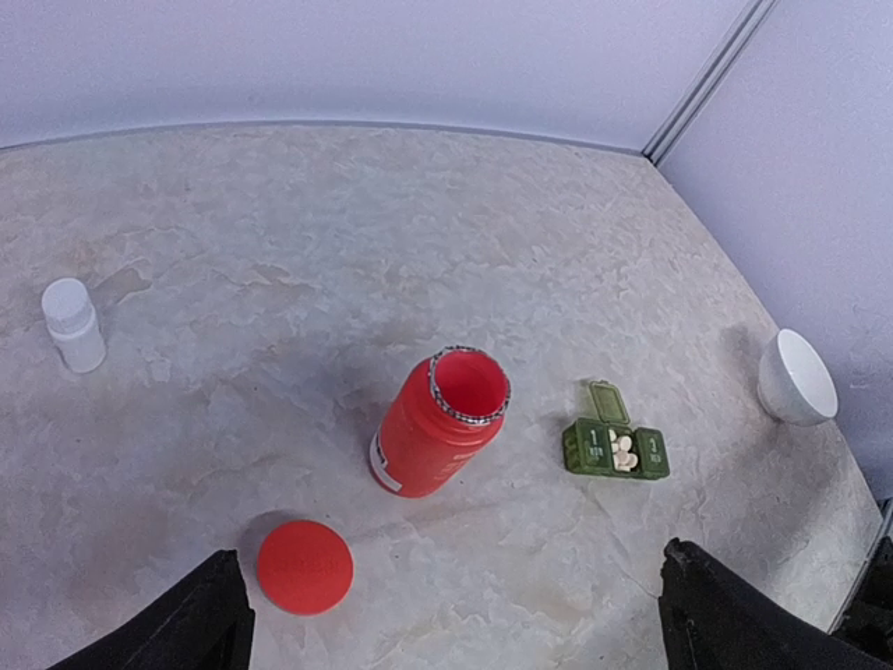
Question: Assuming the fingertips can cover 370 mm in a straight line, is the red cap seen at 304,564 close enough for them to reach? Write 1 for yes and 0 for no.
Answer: 1

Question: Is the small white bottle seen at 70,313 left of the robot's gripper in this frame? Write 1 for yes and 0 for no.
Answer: 1

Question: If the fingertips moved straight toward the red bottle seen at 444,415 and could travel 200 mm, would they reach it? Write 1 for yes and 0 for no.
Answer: 1

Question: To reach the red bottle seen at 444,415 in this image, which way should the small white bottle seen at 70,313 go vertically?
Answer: down

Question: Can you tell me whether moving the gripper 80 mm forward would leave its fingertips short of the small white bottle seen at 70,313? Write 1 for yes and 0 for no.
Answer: 1

